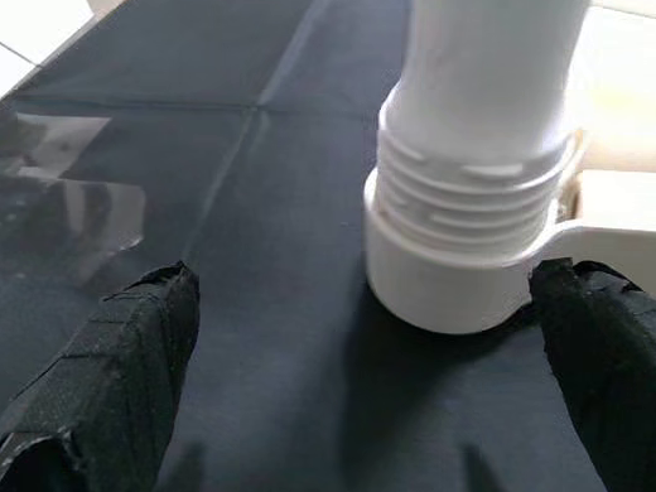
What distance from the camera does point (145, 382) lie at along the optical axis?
0.075 metres

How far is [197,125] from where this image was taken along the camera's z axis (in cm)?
24.7

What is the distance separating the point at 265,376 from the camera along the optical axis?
6.04 inches

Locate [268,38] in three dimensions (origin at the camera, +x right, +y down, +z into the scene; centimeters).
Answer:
(-3.7, -12.9, 31.3)

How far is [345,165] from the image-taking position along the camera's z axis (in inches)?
8.70

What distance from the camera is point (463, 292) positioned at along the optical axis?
143 millimetres

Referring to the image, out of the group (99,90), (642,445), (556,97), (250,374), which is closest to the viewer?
(642,445)

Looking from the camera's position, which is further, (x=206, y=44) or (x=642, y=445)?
(x=206, y=44)

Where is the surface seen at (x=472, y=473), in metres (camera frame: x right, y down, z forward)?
(0.037, 0.058, 0.133)

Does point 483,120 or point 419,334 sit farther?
point 419,334

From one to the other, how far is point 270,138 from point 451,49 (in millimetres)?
144

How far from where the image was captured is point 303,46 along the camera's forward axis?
0.991 ft

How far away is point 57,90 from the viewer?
280mm

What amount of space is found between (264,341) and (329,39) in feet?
0.700

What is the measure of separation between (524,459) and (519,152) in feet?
0.261

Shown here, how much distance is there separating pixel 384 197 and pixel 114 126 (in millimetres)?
171

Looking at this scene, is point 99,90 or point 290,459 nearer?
point 290,459

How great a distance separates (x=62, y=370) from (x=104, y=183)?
17.1cm

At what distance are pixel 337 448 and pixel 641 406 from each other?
0.087 m

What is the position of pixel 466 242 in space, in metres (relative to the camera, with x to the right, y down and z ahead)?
(0.035, -0.001, 0.130)

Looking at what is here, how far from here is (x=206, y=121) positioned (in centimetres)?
25.0

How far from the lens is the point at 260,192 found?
0.211 m

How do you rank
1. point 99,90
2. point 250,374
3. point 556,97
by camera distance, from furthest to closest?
point 99,90, point 250,374, point 556,97
